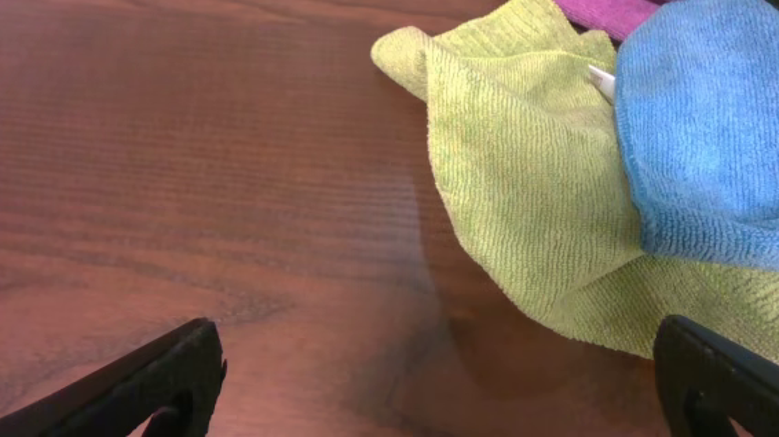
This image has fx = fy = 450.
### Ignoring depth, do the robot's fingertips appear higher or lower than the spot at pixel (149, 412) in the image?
higher

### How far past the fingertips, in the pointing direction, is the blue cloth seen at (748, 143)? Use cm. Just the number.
10.2

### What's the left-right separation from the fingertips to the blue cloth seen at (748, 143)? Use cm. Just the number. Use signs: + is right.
12.9

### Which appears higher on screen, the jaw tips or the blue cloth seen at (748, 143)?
the blue cloth seen at (748, 143)

